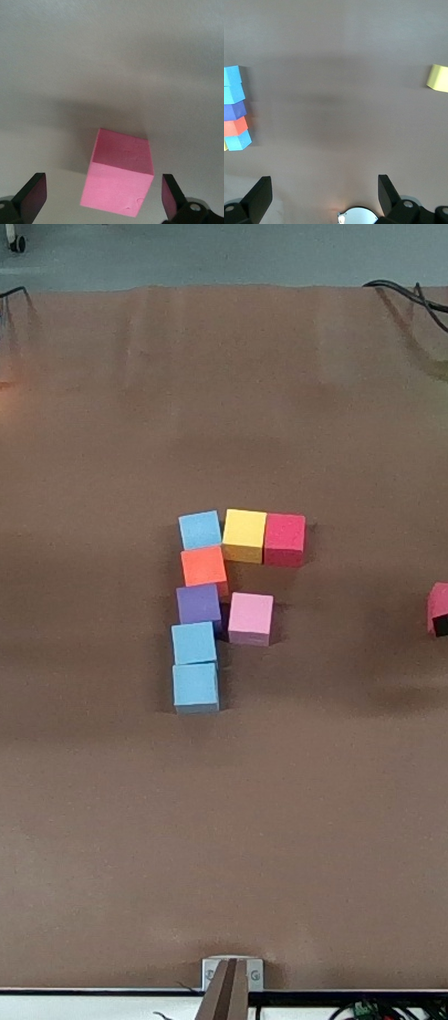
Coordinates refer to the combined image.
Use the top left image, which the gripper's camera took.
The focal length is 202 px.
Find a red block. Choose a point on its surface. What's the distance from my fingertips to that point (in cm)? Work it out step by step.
Where the fingertips would meet: pixel (103, 185), depth ≈ 16.4 cm
Red block: pixel (120, 174), depth ≈ 18.4 cm
Ahead = object depth − fingertip depth = 18.4 − 16.4 = 2.0 cm
Right of the fingertips ≈ 1.4 cm
Down from the fingertips ≈ -0.2 cm
Distance = √(ahead² + right² + down²) = √(2.0² + 1.4² + (-0.2)²) = 2.4 cm
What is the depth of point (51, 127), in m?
0.239
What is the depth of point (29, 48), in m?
0.203
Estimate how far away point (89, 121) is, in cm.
23.2
